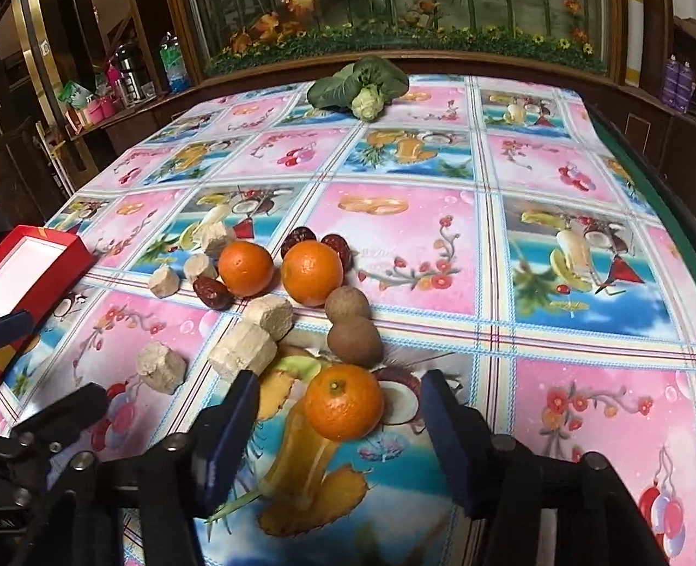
Input: Tell me if the tangerine at (343, 401) is nearer to the camera than 0.07 m.
[1] No
[2] Yes
Output: 1
Input: How far into the scene is the point at (411, 237), counting from the camera?
[1] 0.219 m
[2] 0.425 m
Output: 1
Input: What's farther from the viewpoint: the point at (206, 270) or the point at (376, 419)?
[1] the point at (376, 419)
[2] the point at (206, 270)
Output: 2
Input: How far is it from the point at (326, 296) over to the tangerine at (343, 401)?
[1] 0.066 m
[2] 0.039 m
Output: 1
Input: Distance of the point at (194, 337) relative to the point at (411, 237)?
[1] 0.309 m
[2] 0.074 m
[3] 0.036 m
[4] 0.151 m
Output: 4
Input: Determine the distance from the point at (206, 270) to the point at (104, 254).
[1] 0.354 m
[2] 0.163 m
Output: 2
Input: farther from camera: the point at (104, 254) or the point at (185, 337)?
[1] the point at (185, 337)
[2] the point at (104, 254)
Output: 2
Input: How far into the scene is the point at (326, 296), counting from the camera?
[1] 0.068 m
[2] 0.108 m
[3] 0.171 m
Output: 3
